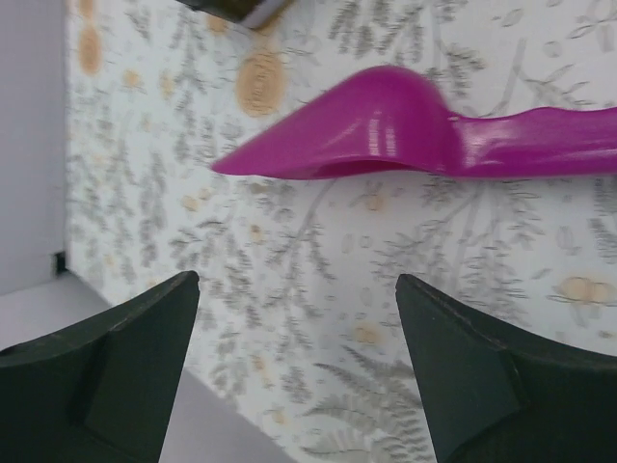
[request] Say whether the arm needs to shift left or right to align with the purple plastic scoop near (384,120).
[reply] The purple plastic scoop near (384,120)? right.
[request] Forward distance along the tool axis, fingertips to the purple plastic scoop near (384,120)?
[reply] Something like 41 mm.
